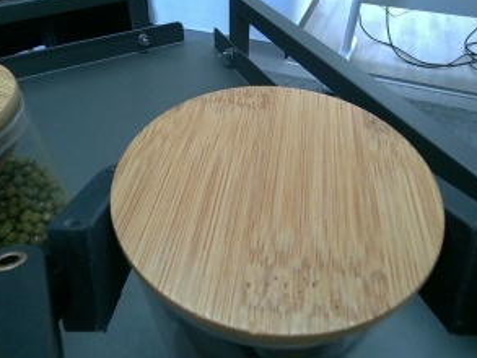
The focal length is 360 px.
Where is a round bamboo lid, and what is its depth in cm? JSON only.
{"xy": [275, 199], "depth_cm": 7.1}
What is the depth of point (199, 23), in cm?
174.7
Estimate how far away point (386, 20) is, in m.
1.92
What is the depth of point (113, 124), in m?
0.23
